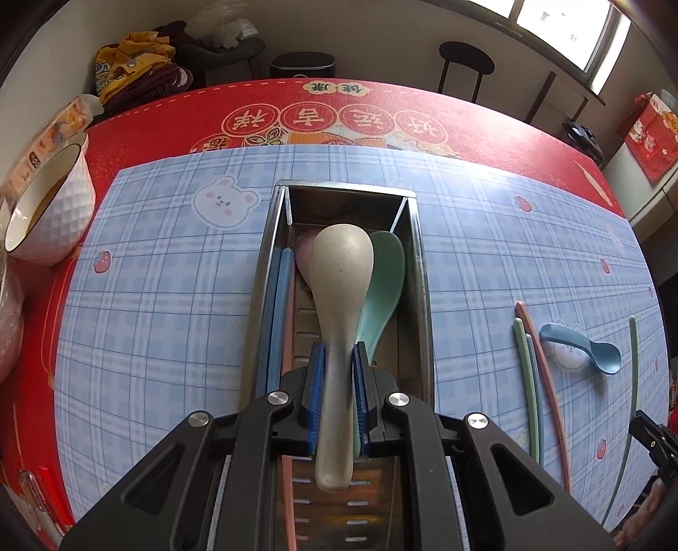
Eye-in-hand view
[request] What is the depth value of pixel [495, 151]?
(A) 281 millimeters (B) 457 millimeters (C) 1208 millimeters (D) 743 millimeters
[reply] (A)
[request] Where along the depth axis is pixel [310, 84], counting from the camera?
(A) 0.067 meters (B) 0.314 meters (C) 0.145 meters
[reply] (B)
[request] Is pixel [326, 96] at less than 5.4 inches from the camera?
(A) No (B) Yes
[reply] (A)
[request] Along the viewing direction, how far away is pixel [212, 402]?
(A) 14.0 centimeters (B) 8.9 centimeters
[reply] (A)
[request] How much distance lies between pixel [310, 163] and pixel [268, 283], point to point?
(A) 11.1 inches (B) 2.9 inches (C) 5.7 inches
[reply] (C)
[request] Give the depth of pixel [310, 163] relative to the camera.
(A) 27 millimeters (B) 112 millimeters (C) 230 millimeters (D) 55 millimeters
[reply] (C)
